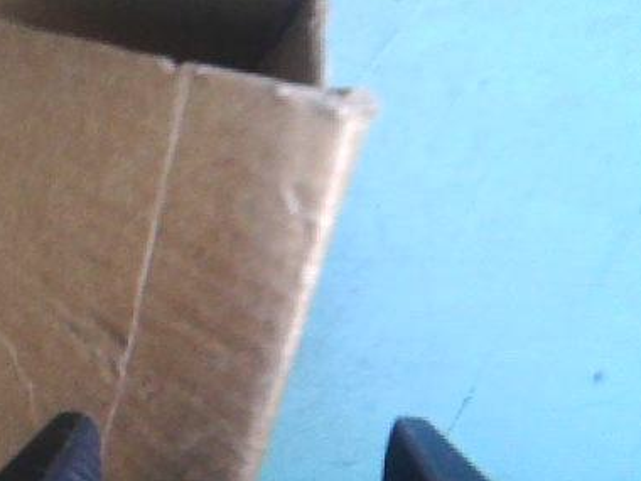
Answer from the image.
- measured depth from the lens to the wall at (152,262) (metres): 0.13
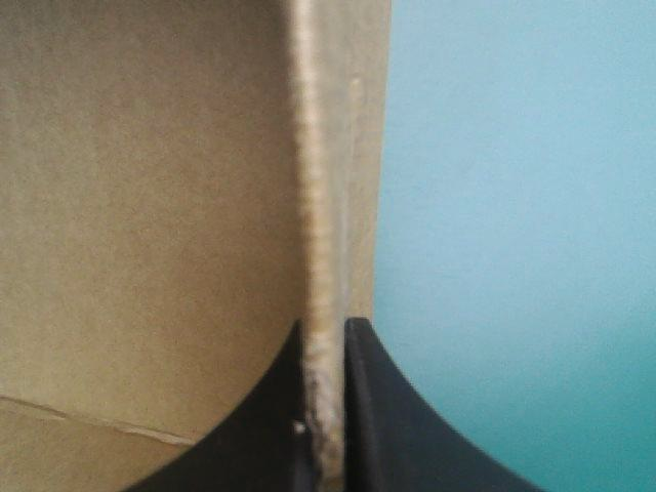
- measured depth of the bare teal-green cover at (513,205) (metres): 0.30
